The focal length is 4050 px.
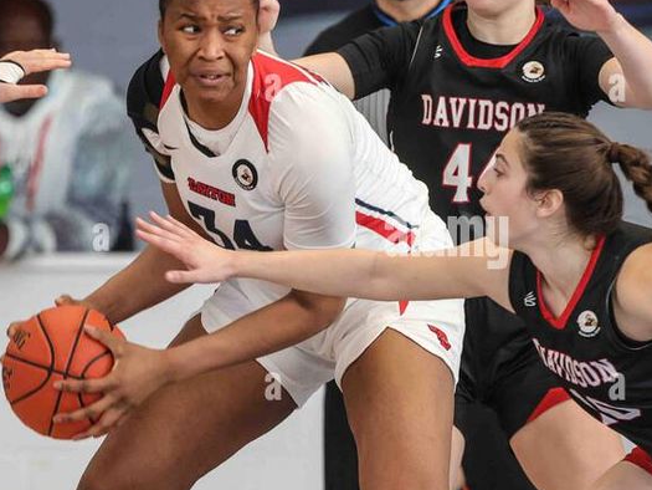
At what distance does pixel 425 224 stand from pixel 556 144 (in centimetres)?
113

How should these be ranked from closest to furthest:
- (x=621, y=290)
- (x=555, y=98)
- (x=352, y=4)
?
(x=621, y=290) → (x=555, y=98) → (x=352, y=4)

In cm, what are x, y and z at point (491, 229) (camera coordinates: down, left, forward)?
(-3, -35, 846)

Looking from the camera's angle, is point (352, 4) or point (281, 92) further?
point (352, 4)

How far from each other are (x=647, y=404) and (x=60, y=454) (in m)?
4.45

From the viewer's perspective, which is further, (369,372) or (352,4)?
(352,4)

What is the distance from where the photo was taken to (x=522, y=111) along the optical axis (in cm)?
925

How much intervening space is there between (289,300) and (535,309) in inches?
25.2

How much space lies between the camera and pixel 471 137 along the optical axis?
30.8 feet

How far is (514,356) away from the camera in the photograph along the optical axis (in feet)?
31.4

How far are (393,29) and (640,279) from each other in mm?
1887

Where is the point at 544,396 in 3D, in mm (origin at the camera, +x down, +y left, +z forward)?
(352, -509, 9423)

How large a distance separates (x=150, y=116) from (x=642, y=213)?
793 cm

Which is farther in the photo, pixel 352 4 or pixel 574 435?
pixel 352 4

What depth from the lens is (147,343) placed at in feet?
40.5

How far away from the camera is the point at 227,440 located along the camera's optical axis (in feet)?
28.5

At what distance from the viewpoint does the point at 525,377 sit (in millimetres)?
9526

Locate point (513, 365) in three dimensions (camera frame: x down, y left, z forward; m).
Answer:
(0.28, -0.44, 9.57)

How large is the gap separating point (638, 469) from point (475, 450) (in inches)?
105

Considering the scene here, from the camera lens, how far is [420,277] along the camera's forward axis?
8.17 meters

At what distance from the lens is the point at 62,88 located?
544 inches

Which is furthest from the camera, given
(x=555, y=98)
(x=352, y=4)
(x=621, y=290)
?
(x=352, y=4)

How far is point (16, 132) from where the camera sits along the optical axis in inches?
526
